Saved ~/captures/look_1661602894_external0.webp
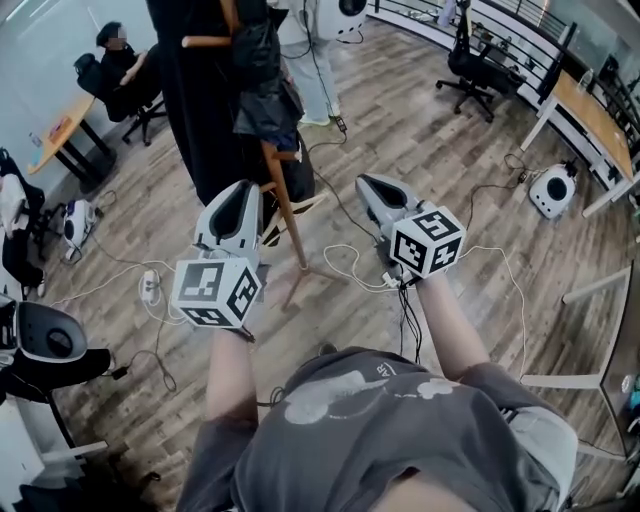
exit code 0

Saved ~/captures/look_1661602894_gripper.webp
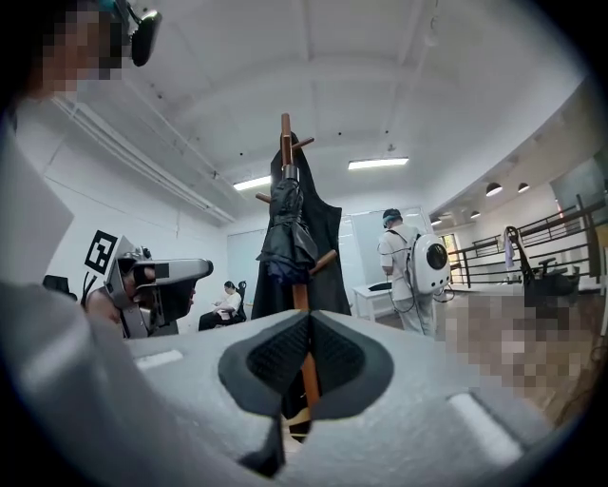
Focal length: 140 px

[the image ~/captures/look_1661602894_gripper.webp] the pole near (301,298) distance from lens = 0.3m
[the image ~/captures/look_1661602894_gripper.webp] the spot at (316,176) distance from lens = 3.7m
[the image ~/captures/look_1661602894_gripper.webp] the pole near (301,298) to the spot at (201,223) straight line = 3.9m
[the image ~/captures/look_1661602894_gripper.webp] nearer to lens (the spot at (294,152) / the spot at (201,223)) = The spot at (294,152)
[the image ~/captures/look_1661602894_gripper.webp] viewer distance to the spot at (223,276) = 3.5m
